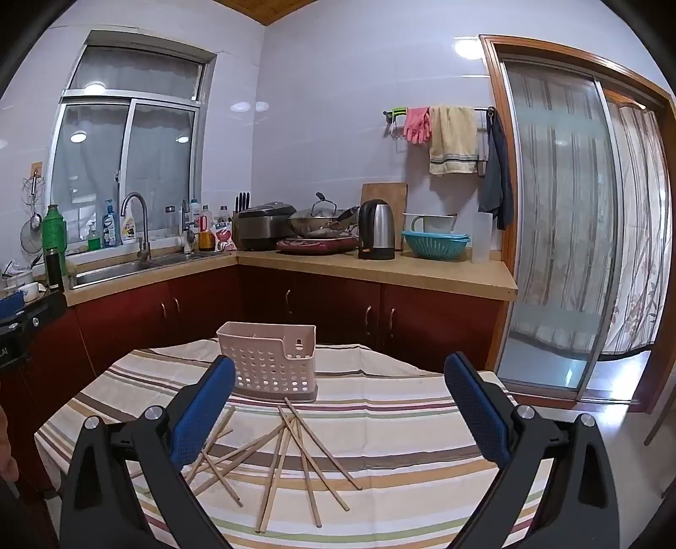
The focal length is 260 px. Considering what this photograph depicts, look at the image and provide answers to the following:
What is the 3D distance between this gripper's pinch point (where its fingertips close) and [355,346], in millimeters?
632

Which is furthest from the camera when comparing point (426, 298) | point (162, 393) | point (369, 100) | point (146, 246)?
point (369, 100)

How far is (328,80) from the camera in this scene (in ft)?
4.331

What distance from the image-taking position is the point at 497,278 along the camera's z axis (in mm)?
717

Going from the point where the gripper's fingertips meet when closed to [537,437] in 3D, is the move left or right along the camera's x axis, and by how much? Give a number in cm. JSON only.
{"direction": "right", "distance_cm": 6.0}

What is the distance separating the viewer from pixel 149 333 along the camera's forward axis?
0.805 meters

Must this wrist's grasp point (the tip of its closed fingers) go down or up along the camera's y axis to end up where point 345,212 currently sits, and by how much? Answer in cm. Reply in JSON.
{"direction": "up", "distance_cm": 32.6}

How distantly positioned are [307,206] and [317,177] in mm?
199

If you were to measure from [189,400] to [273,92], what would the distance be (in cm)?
219.5

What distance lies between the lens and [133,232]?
1.149 metres

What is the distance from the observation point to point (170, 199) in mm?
1443

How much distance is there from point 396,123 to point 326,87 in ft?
1.997

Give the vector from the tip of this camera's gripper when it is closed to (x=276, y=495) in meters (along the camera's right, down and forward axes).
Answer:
(-0.088, 0.258, 0.136)

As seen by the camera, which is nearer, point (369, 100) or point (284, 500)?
point (284, 500)

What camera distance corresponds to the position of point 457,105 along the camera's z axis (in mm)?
993

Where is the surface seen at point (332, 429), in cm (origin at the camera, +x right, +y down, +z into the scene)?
(-1.1, 25.5, 40.8)

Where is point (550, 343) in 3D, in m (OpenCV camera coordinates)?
(1.332, 0.366, 1.196)

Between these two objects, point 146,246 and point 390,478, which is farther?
point 146,246

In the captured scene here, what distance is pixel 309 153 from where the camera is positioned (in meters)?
1.519

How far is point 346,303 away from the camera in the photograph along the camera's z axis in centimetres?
90.1

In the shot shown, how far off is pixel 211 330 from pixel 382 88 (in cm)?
158.3

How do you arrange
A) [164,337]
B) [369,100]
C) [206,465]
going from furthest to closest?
1. [369,100]
2. [164,337]
3. [206,465]

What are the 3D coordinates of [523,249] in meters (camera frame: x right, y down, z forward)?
(1.068, -0.207, 1.217)

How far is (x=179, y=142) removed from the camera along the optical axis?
1.405 meters

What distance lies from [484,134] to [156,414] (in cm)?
140.6

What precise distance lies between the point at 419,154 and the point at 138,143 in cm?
176.6
